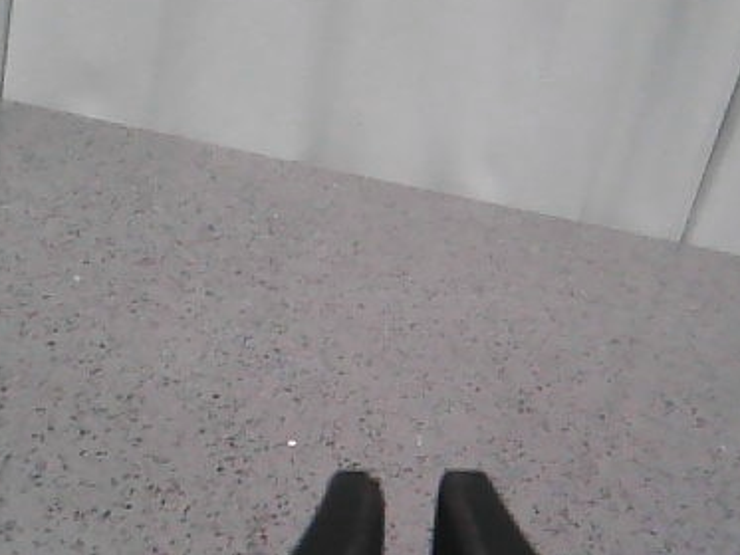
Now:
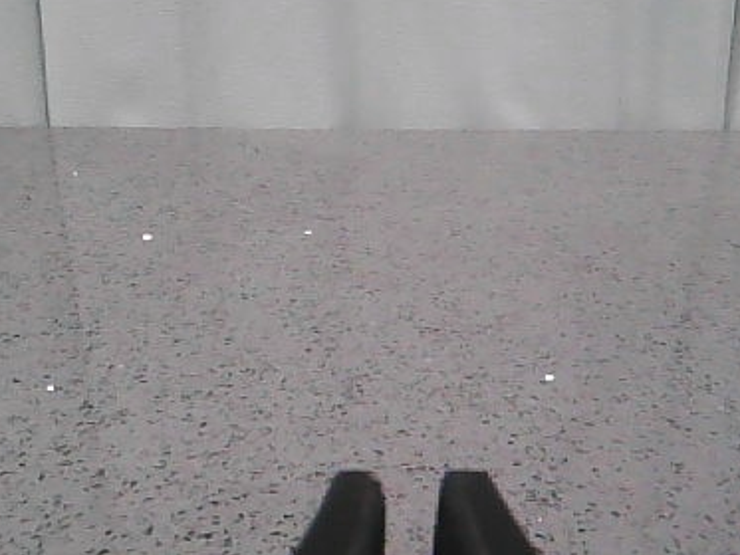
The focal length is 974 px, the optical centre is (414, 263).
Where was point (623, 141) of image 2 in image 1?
[582, 238]
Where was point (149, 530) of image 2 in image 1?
out of view
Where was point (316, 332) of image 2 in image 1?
[230, 443]
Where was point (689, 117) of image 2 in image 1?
[651, 222]
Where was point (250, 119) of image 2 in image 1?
[214, 135]
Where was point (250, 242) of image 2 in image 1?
[184, 305]
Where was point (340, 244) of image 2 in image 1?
[276, 325]
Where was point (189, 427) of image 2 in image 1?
out of view
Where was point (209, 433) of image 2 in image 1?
out of view
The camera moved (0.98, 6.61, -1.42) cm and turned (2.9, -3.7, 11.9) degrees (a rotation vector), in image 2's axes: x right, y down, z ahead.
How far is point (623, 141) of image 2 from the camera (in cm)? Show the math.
In image 1: (582, 238)
Lens distortion: small
Without the rotation = (582, 238) rotated by (-2.9, 3.7, -11.9) degrees = (643, 246)
Parallax in y = 246 - 141 = 105 px
Pixels from centre = 246 - 263 = -17 px
Depth = (focal length * move down - pixels from centre * move ahead) / parallax = (974 * 6.61 - (-17) * (-1.42)) / 105 = (6438.14 - 24.14) / 105 = 6414 / 105 = 61.1 cm
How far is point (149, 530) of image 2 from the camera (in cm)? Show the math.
In image 1: out of view, so can't triangulate
Depth ≈ 25.6 cm
